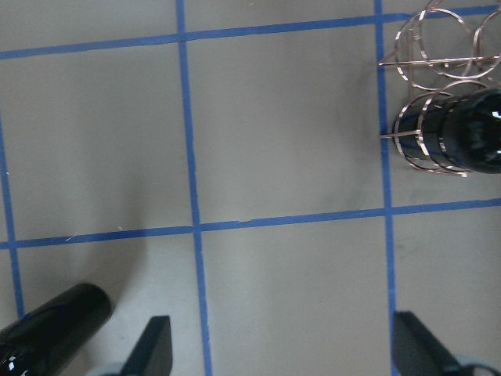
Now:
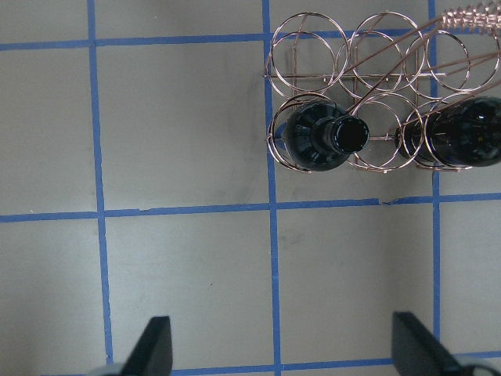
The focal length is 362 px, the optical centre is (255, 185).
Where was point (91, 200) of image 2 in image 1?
[186, 213]
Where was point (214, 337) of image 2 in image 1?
[325, 359]
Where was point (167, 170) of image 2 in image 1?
[268, 176]
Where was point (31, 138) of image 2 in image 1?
[117, 146]
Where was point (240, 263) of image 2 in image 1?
[353, 277]
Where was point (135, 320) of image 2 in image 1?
[238, 344]
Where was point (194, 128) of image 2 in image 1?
[298, 128]
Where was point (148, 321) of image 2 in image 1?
[252, 344]
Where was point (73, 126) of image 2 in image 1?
[162, 131]
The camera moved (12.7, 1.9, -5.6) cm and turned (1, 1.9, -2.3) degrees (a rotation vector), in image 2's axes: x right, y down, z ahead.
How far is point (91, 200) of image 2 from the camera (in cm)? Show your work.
Match in image 1: (186, 213)
Lens distortion: small
With the camera's turn undone = (186, 213) rotated by (-1, -1.9, 2.3) degrees = (172, 217)
Shift in x = 172 - 91 = 81 px
Pixels from centre = 172 - 255 = -83 px
Depth = (focal length · move right - pixels from centre · move ahead) / shift = (362 · 12.7 - (-83) · (-5.6)) / 81 = (4597.4 - 464.8) / 81 = 4132.6 / 81 = 51.0 cm
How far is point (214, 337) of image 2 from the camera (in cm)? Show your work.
Match in image 1: (325, 359)
Lens distortion: small
With the camera's turn undone = (325, 359) rotated by (-1, -1.9, 2.3) degrees = (306, 368)
Shift in x = 306 - 214 = 92 px
Pixels from centre = 306 - 255 = 51 px
Depth = (focal length · move right - pixels from centre · move ahead) / shift = (362 · 12.7 - 51 · (-5.6)) / 92 = (4597.4 - (-285.6)) / 92 = 4883 / 92 = 53.1 cm
